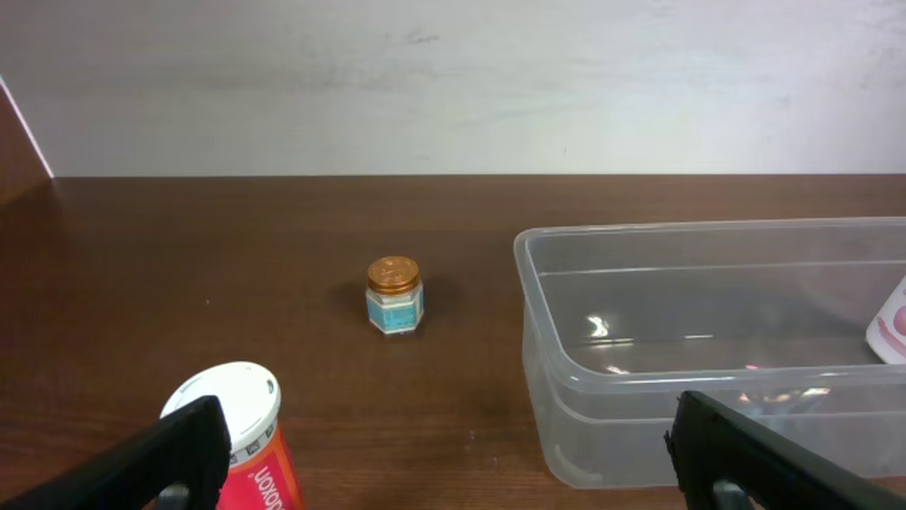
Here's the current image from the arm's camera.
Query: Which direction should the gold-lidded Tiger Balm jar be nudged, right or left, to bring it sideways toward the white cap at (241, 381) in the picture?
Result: left
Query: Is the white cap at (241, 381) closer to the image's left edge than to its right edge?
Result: yes
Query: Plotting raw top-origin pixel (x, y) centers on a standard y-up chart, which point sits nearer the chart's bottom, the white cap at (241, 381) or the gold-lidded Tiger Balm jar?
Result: the gold-lidded Tiger Balm jar
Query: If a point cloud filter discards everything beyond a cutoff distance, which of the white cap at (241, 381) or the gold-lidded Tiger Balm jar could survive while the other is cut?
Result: the white cap
